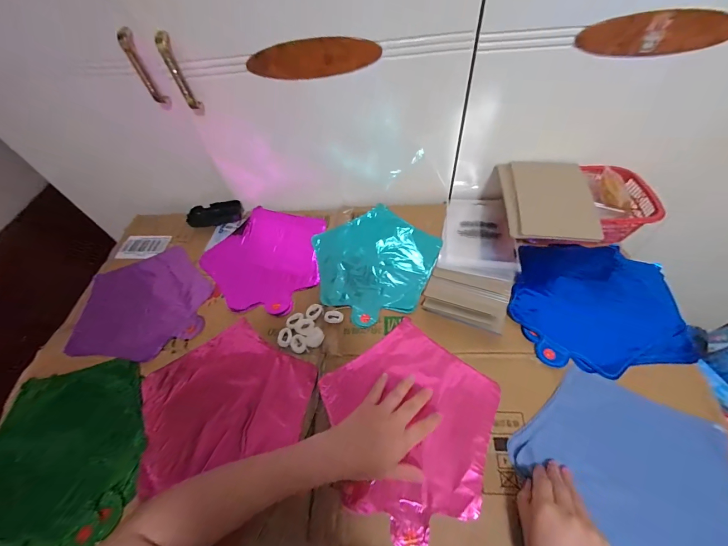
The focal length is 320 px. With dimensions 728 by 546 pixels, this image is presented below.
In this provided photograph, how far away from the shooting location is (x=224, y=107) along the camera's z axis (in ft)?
1.722

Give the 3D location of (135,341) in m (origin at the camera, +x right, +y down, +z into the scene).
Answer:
(-0.397, 0.120, 0.552)

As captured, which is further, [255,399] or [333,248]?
[333,248]

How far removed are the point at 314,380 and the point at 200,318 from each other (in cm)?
23.0

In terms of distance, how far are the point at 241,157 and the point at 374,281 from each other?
349 millimetres

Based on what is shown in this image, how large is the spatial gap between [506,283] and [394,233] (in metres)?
0.217

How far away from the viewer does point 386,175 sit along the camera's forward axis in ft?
2.240

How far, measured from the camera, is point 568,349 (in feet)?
1.521

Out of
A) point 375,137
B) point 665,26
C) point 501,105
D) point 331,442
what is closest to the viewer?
point 331,442

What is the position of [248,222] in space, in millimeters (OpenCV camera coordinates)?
(-242, -106, 667)

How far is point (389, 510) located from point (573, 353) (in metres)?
0.329

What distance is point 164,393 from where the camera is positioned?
0.459 metres

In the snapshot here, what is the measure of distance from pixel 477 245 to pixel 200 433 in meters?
0.527

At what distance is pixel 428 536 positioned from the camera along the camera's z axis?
35.9 cm

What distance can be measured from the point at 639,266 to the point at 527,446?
1.262 feet

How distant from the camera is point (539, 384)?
430mm

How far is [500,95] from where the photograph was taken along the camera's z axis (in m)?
0.540

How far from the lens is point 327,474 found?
1.106 ft

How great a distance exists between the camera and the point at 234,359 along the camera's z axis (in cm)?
48.5

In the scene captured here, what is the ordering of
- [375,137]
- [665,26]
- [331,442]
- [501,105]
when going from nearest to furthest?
[331,442] < [665,26] < [501,105] < [375,137]

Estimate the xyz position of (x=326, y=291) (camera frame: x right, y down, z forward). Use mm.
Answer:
(-64, 32, 539)

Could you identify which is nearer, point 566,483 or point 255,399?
point 566,483
